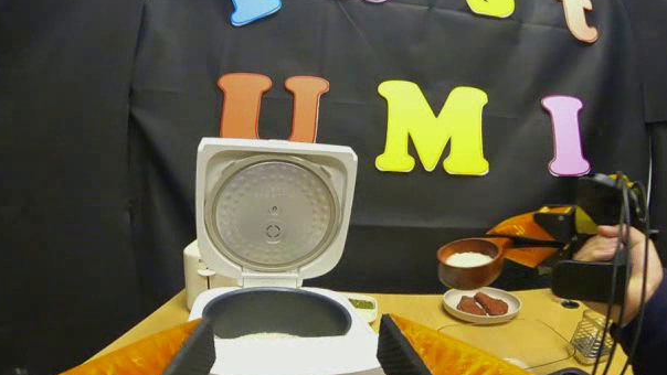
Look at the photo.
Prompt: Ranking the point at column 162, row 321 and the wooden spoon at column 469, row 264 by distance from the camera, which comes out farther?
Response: The point at column 162, row 321.

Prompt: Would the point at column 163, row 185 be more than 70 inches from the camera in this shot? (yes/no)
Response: No.

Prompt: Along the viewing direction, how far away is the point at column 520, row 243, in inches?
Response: About 14.1 inches.

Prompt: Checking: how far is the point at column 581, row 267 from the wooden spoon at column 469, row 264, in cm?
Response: About 19.3 centimeters.

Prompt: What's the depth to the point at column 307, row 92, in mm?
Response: About 970 millimeters.

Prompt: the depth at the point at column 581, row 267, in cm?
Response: About 20.2 centimeters.

